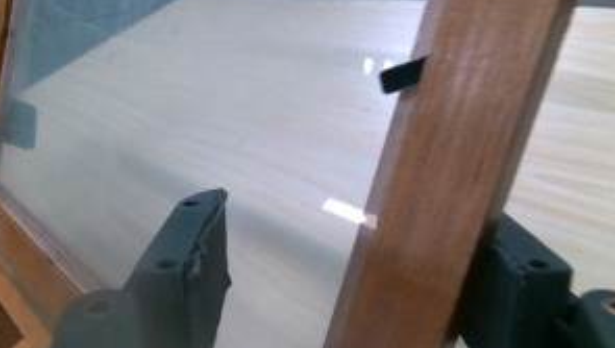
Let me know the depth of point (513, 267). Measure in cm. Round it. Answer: About 7 cm
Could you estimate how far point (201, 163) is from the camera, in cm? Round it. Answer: About 13 cm
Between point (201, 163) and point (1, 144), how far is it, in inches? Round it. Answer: About 6 in
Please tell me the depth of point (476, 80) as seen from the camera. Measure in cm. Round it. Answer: About 7 cm
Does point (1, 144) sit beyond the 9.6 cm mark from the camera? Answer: Yes
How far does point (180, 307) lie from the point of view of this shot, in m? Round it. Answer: About 0.07 m
